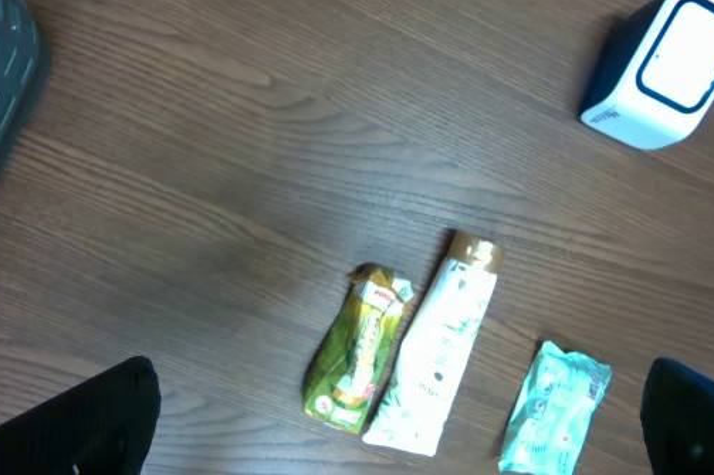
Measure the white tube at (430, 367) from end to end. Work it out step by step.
Actual span ≈ 20.5 cm
Edges: (397, 448), (483, 240)
Apparent span = √((483 − 397)² + (448 − 240)²) = 225 px
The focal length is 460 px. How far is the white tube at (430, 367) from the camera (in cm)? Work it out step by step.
Depth = focal length × actual span / apparent span = 460 × 20.5 / 225 = 41.9 cm
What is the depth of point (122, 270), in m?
0.387
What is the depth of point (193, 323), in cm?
39.9
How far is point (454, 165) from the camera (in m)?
0.438
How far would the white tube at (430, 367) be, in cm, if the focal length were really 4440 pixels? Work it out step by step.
Depth = focal length × actual span / apparent span = 4440 × 20.5 / 225 = 404.5 cm
